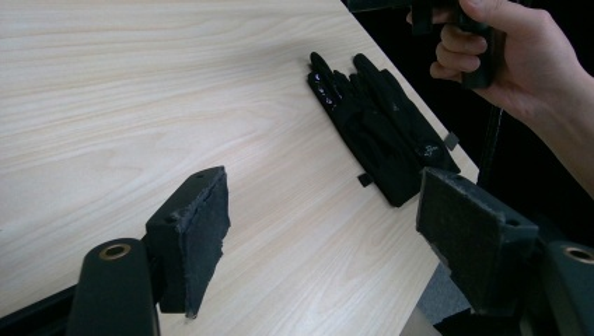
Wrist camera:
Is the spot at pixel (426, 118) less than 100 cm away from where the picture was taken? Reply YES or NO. YES.
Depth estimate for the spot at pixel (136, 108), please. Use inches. It's roughly 9.7 in from the lens.
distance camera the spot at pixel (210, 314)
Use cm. About 20.3 cm.
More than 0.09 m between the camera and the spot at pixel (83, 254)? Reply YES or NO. YES.
